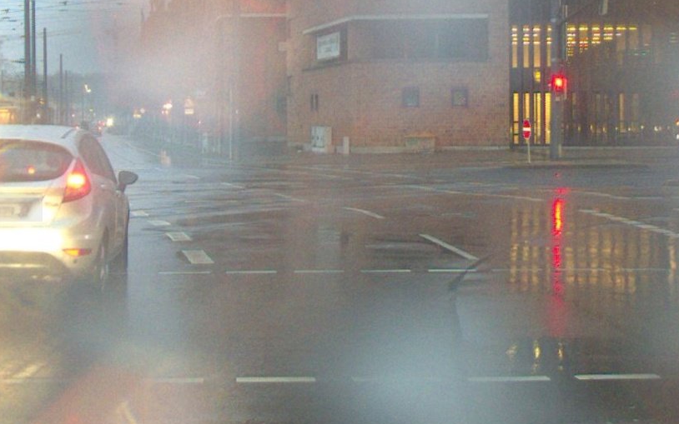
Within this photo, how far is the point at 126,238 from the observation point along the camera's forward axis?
10899 mm

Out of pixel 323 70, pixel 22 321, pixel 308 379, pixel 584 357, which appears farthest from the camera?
pixel 323 70

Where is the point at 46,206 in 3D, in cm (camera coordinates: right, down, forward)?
(-232, -5, 1074)

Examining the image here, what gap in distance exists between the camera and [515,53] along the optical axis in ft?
216

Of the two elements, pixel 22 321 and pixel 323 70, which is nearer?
pixel 22 321

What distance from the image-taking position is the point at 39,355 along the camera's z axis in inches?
425

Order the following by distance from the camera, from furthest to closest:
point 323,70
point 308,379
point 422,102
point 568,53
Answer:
point 323,70, point 422,102, point 568,53, point 308,379

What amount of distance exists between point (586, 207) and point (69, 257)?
1378 cm

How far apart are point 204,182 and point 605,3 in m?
33.5

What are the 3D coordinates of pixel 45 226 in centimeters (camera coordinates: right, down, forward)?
(-234, 11, 1082)

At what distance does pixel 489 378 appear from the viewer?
26.5ft

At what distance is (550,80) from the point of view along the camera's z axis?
191 ft

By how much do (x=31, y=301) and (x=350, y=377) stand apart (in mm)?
3655

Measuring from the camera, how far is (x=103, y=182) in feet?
36.1

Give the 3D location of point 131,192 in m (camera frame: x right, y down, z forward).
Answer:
(-1.68, -0.15, 10.97)

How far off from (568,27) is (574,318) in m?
48.5

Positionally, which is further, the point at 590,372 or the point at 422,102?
the point at 422,102

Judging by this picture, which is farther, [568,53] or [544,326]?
[568,53]

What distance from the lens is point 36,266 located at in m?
10.7

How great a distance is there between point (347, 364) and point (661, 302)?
116 feet

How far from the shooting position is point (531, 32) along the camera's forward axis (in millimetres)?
66099

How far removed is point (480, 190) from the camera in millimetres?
29957

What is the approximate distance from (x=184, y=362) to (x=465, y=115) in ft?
192
